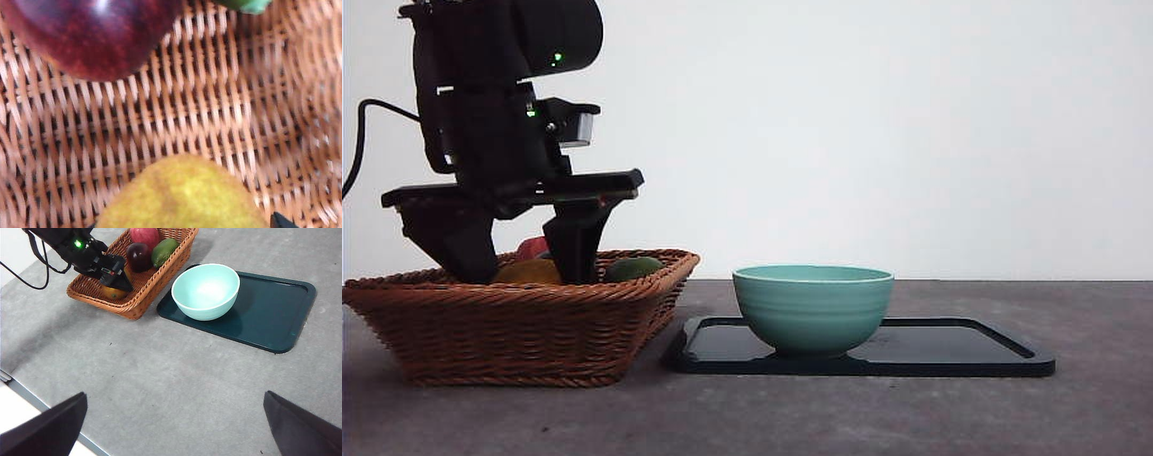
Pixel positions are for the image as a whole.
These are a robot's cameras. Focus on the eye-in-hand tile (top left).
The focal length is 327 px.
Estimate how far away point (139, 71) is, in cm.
14.9
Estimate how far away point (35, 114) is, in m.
0.147
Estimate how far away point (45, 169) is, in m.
0.147
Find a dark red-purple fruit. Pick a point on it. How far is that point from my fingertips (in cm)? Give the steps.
Where the fingertips would meet: pixel (195, 223), depth ≈ 12.3 cm
Dark red-purple fruit: pixel (94, 14), depth ≈ 9.7 cm
Forward = object depth - fingertip depth = 9.7 - 12.3 = -2.6 cm
Right of the fingertips ≈ -3.0 cm
Down from the fingertips ≈ -6.8 cm
Total distance = √(forward² + right² + down²) = √((-2.6)² + (-3.0)² + (-6.8)²) = 7.9 cm
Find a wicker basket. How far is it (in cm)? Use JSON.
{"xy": [245, 114], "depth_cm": 15.1}
